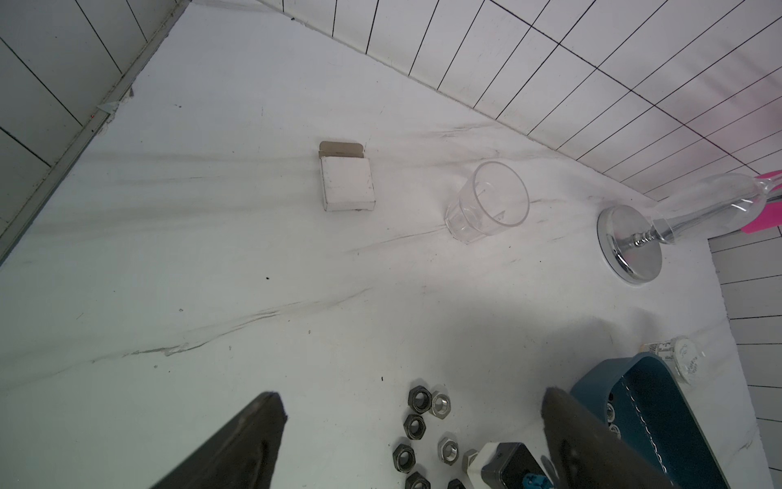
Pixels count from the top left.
**From the tips of the fingers, how far is it to the black nut @ (x=419, y=398) (cm)? Digits only.**
24.8

